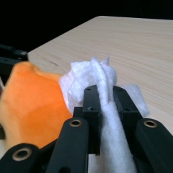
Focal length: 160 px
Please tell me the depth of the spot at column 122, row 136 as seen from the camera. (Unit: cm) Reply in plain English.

The spot at column 122, row 136 sits about 7.2 cm away.

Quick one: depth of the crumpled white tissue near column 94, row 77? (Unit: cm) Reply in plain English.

Maybe 11.0 cm.

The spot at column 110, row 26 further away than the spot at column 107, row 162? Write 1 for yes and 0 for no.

1

